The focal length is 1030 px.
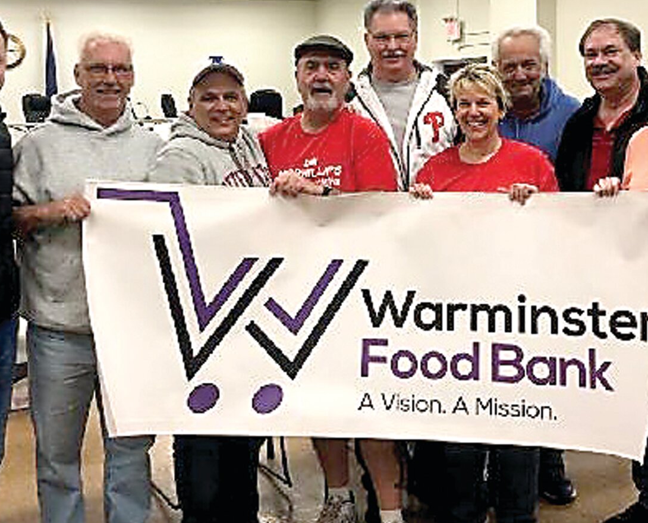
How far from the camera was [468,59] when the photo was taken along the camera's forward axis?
1354cm

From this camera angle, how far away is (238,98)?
2715 millimetres

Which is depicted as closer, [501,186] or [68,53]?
[501,186]

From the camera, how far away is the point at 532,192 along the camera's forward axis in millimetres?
2571

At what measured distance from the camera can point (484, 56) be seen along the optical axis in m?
13.0

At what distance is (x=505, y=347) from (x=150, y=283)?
92 centimetres

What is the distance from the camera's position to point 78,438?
8.79ft

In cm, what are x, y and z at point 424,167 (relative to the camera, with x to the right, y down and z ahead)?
(28, -26, 285)

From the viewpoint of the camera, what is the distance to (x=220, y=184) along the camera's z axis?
2728 millimetres

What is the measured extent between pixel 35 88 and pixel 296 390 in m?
14.3

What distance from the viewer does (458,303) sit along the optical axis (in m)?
2.62

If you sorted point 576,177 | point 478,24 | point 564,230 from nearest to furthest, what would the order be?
point 564,230
point 576,177
point 478,24

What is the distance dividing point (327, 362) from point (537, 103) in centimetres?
113

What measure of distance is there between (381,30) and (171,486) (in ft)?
5.77

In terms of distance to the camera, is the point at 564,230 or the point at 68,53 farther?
the point at 68,53

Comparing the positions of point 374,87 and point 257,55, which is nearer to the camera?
point 374,87

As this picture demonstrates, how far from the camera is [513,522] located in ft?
9.35

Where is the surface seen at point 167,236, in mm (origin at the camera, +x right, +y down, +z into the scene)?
(-397, -62, 2641)

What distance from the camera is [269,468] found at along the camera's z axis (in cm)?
384

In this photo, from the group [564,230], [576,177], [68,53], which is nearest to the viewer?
[564,230]

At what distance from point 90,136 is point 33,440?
188cm

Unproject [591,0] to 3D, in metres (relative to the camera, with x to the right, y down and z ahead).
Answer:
(2.89, -2.82, 11.21)

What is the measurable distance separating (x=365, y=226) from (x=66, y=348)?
2.66ft
